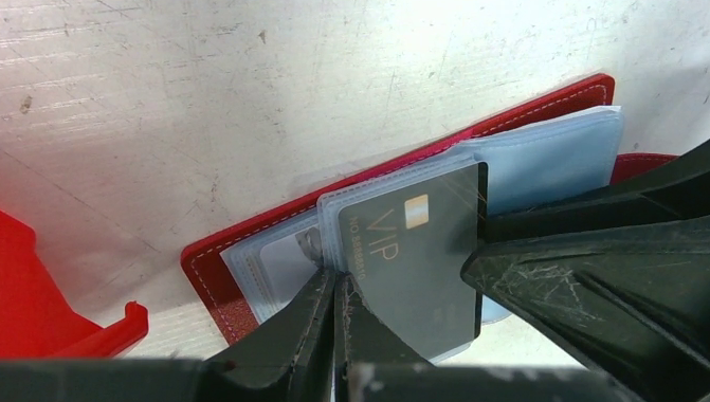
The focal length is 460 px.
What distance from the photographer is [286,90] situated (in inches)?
4.83

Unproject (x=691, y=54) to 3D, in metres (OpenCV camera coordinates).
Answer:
(0.131, -0.057, 0.181)

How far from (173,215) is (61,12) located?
55 millimetres

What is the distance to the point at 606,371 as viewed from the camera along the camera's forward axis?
146 millimetres

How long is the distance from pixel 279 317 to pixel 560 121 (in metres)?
0.121

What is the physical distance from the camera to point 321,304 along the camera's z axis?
10.7 cm

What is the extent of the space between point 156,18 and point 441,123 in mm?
87

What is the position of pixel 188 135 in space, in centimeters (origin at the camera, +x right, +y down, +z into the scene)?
(-4.3, -1.7, 11.8)

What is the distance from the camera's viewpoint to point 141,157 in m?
0.116

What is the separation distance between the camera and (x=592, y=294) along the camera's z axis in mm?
144

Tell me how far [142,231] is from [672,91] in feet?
0.671

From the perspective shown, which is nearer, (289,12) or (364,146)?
(289,12)

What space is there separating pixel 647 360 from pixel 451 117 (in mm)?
102

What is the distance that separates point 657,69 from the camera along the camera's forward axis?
0.178 metres

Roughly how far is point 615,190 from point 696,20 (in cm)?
7.1

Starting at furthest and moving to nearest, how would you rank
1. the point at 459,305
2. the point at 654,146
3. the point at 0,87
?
the point at 654,146 > the point at 459,305 > the point at 0,87

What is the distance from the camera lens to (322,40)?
0.120 metres

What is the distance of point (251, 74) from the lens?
0.384 ft

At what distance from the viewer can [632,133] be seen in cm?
19.2

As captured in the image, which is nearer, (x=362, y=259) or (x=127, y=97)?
(x=127, y=97)

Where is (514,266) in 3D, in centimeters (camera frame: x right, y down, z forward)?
(5.1, 2.1, 14.7)

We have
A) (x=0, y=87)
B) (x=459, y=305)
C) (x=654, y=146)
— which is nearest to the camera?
(x=0, y=87)
